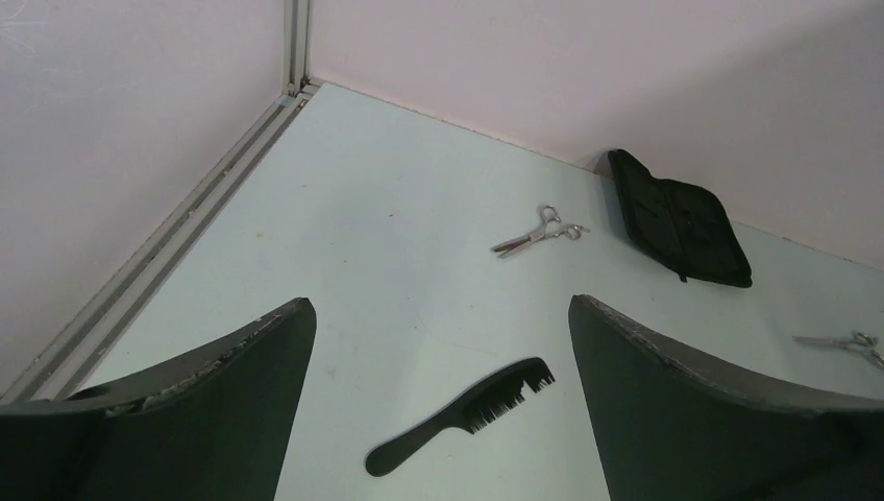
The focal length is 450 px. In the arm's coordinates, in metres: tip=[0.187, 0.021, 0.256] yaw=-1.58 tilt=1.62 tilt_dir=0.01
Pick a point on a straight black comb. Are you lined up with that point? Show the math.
Straight black comb: at (492, 397)
Spot straight below the gripper: below the picture
Gap right in the picture ≈ 0.113 m
Gap up in the picture ≈ 0.100 m
Picture right, in the arm's axes = (cos(yaw), sin(yaw)) = (cos(-1.58), sin(-1.58)) = (-0.009, -1.000)
Picture up, in the arm's axes = (-sin(yaw), cos(yaw)) = (1.000, -0.009)
Move = gap right × picture right + gap up × picture up = 0.113 × (-0.009, -1.000) + 0.100 × (1.000, -0.009) = (0.099, -0.114) m
Goal = tip + move = (0.187, 0.021) + (0.099, -0.114) = (0.286, -0.093) m
Distance to move = √(0.099² + (-0.114)²) = 0.151 m
Lined up (within 0.02 m)? 0.151 ≥ 0.02, so no
